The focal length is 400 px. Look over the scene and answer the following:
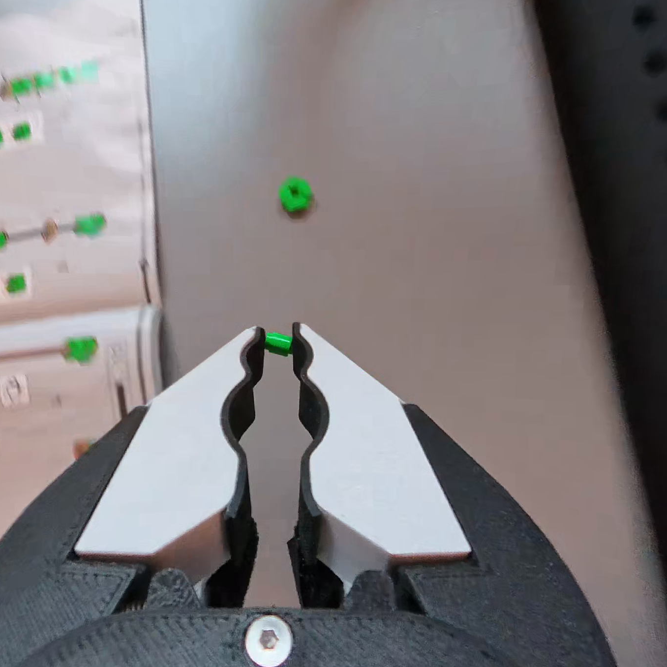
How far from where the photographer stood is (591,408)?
0.18 m

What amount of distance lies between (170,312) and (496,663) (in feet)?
0.62

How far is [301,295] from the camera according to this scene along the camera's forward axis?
0.20 metres

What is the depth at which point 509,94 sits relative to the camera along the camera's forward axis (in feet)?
0.69

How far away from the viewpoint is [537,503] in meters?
0.17

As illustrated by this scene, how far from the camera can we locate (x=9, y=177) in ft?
0.70

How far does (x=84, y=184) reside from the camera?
0.687 feet

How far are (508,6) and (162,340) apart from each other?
23.6 cm

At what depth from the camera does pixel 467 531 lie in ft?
0.22

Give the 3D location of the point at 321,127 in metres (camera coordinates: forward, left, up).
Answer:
(0.212, 0.009, 0.104)

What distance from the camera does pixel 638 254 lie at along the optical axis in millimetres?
178

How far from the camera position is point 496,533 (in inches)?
2.70

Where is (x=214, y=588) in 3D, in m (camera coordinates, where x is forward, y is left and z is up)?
(0.169, 0.057, -0.119)

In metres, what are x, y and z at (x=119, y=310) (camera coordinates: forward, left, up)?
(0.193, 0.113, 0.012)

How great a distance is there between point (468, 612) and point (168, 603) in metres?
0.04

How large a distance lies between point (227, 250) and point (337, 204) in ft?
0.20

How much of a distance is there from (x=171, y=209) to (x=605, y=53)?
203mm
